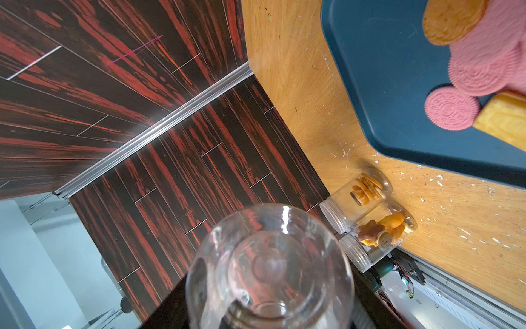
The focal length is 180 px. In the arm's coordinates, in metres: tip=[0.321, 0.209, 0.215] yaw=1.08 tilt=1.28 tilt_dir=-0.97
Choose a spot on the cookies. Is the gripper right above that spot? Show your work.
Cookies: pixel (478, 71)
Spot straight below the gripper: right of the image
Error right in the image ~ -0.016 m
Error up in the image ~ -0.031 m
Image right, in the arm's axes = (cos(yaw), sin(yaw)) = (cos(1.08), sin(1.08)) = (0.471, 0.882)
Image up, in the arm's axes = (-sin(yaw), cos(yaw)) = (-0.882, 0.471)
Move = error right * image right + error up * image up = -0.016 * (0.471, 0.882) + (-0.031) * (-0.882, 0.471) = (0.020, -0.029) m
Goal = tip + move = (0.321, 0.209) + (0.020, -0.029) = (0.341, 0.180) m
Length of the move = sqrt(0.020**2 + (-0.029)**2) = 0.035 m
Lined up (within 0.02 m)? 0.035 >= 0.02, so no
